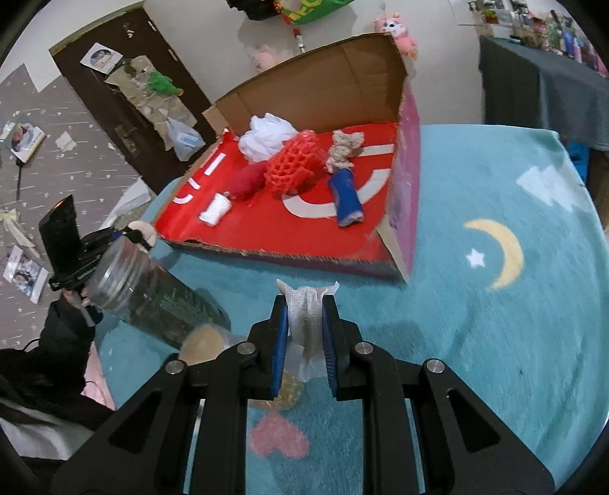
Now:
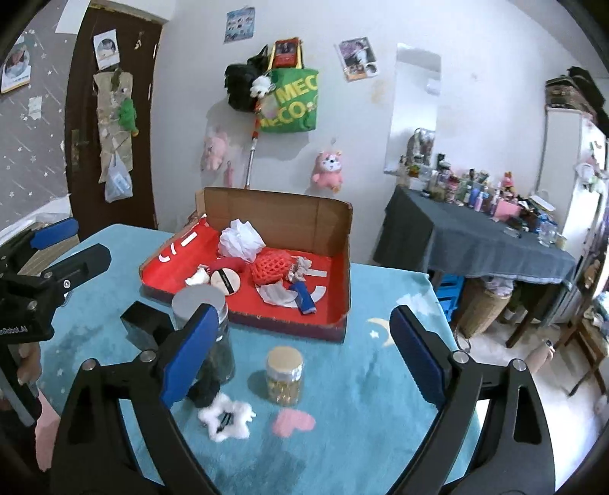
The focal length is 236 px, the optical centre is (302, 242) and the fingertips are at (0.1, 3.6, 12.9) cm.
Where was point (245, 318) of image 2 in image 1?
[246, 256]
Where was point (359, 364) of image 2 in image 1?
[432, 332]
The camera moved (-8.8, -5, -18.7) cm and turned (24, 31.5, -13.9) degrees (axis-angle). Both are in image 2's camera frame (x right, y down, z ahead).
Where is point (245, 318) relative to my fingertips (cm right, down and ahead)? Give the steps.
Same point in image 1: (246, 256)
Lens distortion: small
Without the rotation = (246, 256) rotated by (-24, -31.5, 13.9) degrees = (23, 350)
Shift in x = 23 - 245 = -222 px
Pixels from centre = 23 - 302 = -279 px
Depth = (focal length * move right - pixels from centre * move ahead) / shift = (236 * (-8.8) - (-279) * (-18.7)) / (-222) = (-2076.8 - 5217.3) / (-222) = -7294.1 / (-222) = 32.9 cm
Right of the camera ~ -8.4 cm
Down from the camera ~ 11.1 cm
From the fingertips = (right, down, depth) - fingertips = (-8.4, 11.1, 32.9) - (0.1, 3.6, 12.9) = (-8.5, 7.5, 20.0) cm
Is that point where the fingertips would close? no
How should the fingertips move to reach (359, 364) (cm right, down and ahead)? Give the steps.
Same point in image 1: (432, 332)
Lens distortion: significant, but it mostly cancels in the depth
Without the rotation = (432, 332) rotated by (-24, -31.5, 13.9) degrees = (264, 475)
Shift in y = 475 - 364 = 111 px
Pixels from centre = 475 - 242 = 233 px
Depth = (focal length * move down - pixels from centre * move ahead) / shift = (236 * (-5) - 233 * (-18.7)) / 111 = (-1180 - (-4357.1)) / 111 = 3177.1 / 111 = 28.6 cm
Right of the camera ~ 7.8 cm
Down from the camera ~ 16.8 cm
From the fingertips = (right, down, depth) - fingertips = (7.8, 16.8, 28.6) - (0.1, 3.6, 12.9) = (7.7, 13.2, 15.7) cm
Is that point where the fingertips would close? no
